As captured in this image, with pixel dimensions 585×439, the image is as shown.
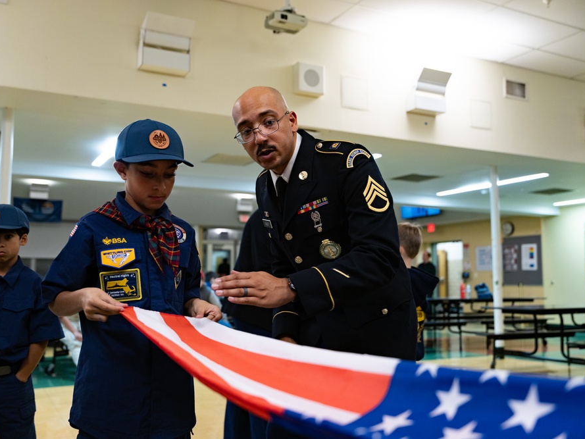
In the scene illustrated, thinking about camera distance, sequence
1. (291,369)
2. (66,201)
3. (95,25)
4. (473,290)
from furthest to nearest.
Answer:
(473,290)
(66,201)
(95,25)
(291,369)

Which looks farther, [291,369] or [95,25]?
[95,25]

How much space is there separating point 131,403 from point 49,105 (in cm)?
519

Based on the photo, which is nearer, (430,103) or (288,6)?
(288,6)

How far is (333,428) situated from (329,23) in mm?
6713

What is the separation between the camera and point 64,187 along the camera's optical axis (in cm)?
1279

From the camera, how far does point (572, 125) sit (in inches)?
358

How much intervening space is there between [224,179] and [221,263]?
467 cm

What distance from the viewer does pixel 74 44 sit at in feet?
17.8

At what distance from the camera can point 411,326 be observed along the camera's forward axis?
172 cm

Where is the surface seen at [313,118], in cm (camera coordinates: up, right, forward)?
(122, 25, 670)

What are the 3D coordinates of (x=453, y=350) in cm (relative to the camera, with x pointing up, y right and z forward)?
(-214, 262, 909)

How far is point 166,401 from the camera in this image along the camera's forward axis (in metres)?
1.50

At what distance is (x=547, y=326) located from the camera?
33.0 ft

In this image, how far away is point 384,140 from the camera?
7.48 metres

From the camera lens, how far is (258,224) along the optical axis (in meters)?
2.97

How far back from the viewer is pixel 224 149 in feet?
27.7

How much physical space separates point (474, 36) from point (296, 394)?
7.38 m

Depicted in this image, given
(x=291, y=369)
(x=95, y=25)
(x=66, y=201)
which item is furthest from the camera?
(x=66, y=201)

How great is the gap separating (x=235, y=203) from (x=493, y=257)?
761 centimetres

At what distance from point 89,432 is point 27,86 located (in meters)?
4.64

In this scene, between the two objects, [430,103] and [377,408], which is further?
[430,103]

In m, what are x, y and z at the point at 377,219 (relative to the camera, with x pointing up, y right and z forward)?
(0.00, 0.24, 1.59)
